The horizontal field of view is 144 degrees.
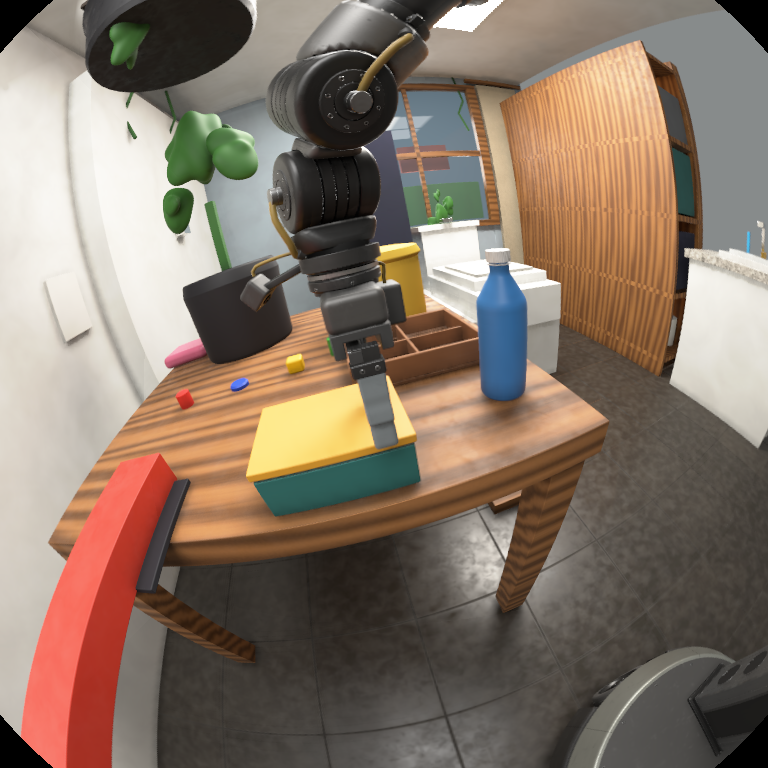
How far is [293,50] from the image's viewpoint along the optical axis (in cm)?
113.9

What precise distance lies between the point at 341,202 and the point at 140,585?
0.455 m

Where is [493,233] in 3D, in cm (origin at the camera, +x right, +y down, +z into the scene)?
(112.7, -155.0, 274.7)

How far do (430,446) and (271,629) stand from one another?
0.971 metres

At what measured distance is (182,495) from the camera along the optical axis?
14.28 inches

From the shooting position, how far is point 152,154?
1.052m

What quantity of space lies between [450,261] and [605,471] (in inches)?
72.02

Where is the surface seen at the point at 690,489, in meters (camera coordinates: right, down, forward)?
(1.346, 0.463, 0.796)

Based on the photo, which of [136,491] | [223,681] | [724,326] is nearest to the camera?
[136,491]

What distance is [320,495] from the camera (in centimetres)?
31.9

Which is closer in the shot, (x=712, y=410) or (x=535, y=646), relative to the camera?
(x=535, y=646)

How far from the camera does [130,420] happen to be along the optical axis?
64.9cm

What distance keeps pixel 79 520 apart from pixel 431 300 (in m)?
1.130

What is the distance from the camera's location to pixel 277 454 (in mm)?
314

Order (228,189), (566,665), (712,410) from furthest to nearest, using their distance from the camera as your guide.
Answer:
(228,189) > (712,410) > (566,665)

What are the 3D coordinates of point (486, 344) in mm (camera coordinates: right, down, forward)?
(144, -55, 409)

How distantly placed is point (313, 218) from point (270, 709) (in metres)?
1.194

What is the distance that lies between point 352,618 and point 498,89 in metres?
4.166

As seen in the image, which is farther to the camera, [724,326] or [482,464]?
[724,326]

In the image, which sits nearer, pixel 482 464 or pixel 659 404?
pixel 482 464

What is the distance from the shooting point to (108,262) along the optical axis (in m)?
0.827

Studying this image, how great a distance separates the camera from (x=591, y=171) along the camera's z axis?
4.796 feet

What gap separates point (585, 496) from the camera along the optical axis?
100.2cm
